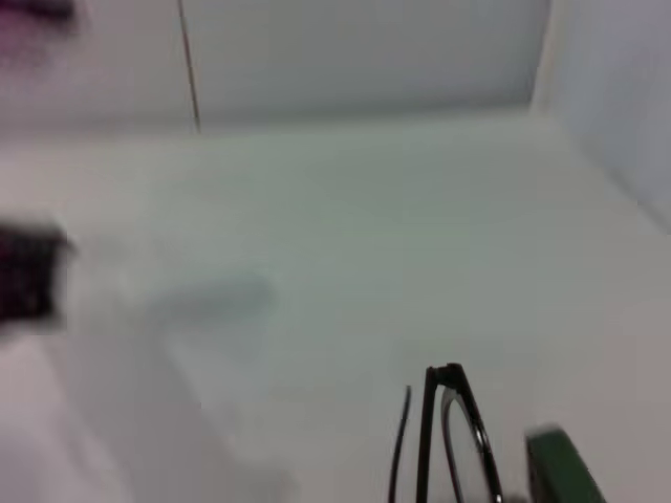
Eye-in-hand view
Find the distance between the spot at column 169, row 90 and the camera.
0.691 metres

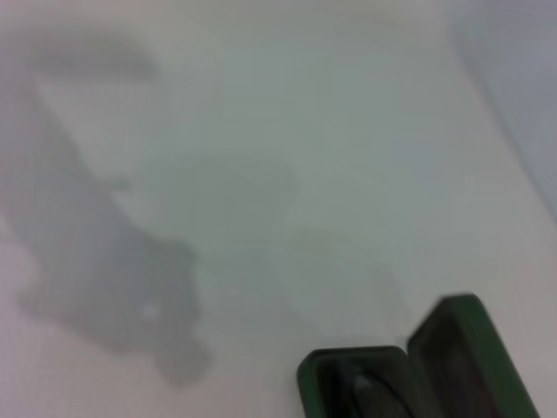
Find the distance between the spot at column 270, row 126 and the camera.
0.315 metres

